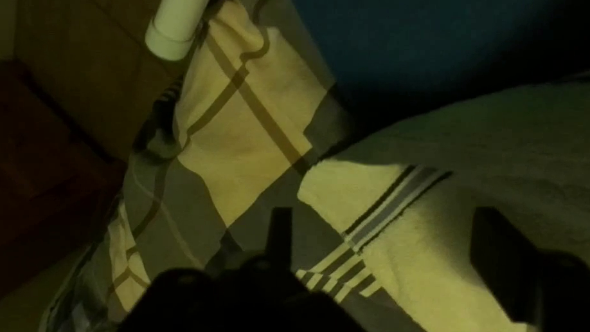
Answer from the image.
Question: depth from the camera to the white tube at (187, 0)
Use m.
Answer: Roughly 0.328m from the viewpoint.

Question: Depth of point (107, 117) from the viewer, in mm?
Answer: It's roughly 1601mm from the lens.

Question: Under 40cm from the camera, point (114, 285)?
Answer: no

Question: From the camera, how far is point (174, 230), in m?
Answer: About 0.412m.

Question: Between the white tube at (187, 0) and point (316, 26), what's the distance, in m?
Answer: Just about 0.138m.

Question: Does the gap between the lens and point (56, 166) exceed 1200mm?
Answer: yes

